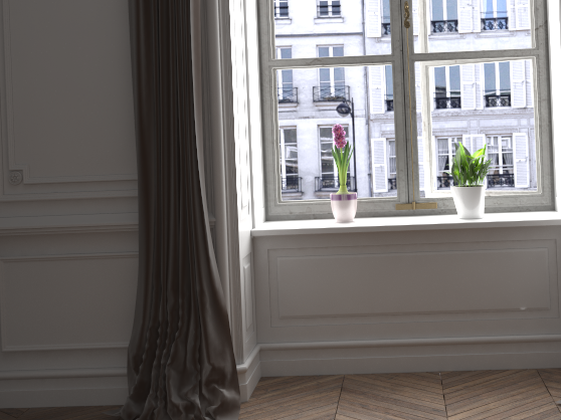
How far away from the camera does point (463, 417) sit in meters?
3.51

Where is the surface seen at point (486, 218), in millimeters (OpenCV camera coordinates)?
(969, 43, 4146)

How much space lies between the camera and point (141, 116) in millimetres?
3758

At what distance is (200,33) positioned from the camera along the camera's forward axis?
3.69 meters

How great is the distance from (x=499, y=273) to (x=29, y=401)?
7.02 feet

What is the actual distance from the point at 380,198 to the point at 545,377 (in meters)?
1.22

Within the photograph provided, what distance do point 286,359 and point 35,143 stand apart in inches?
58.9

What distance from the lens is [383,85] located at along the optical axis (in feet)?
23.7

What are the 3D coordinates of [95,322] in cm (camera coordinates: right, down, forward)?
(-79, 48, 400)

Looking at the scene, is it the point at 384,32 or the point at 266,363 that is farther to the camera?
the point at 384,32

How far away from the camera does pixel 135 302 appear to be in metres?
3.96

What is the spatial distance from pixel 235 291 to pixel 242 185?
47 centimetres

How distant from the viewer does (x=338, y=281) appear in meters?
4.20

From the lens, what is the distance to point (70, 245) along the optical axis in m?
3.99

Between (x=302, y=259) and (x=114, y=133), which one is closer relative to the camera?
(x=114, y=133)

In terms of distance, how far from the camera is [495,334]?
412 cm

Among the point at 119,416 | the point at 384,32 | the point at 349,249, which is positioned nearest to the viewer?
the point at 119,416

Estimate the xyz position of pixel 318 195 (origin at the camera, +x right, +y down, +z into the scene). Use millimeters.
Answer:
(312, -122, 7347)

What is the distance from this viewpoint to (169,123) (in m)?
3.80

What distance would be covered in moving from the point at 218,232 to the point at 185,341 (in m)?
0.47

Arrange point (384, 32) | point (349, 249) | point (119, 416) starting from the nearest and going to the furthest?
1. point (119, 416)
2. point (349, 249)
3. point (384, 32)

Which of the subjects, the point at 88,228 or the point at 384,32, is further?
the point at 384,32

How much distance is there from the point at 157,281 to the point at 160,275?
3 centimetres
